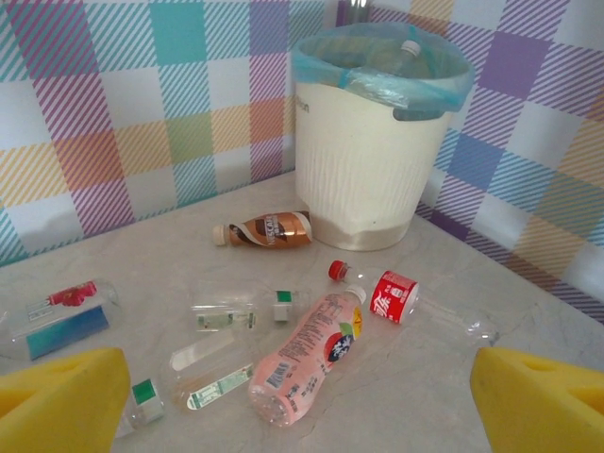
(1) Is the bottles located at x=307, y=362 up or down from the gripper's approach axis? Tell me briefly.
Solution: Move down.
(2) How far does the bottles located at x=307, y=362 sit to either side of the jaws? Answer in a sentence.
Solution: With respect to the gripper tips, the lateral displacement of the bottles located at x=307, y=362 is 1.1cm to the right.
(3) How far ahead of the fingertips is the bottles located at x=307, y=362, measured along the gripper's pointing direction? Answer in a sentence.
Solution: In the pointing direction, the distance still to close between the jaws and the bottles located at x=307, y=362 is 22.6cm.
